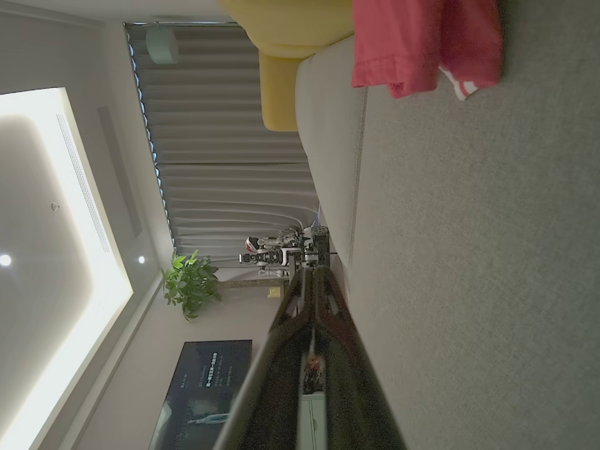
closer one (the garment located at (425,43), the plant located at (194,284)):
The garment
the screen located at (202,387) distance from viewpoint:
2.8 m
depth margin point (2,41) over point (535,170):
2.0 m
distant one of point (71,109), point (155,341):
Point (155,341)
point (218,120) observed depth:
3.7 m
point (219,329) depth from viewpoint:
3.4 m
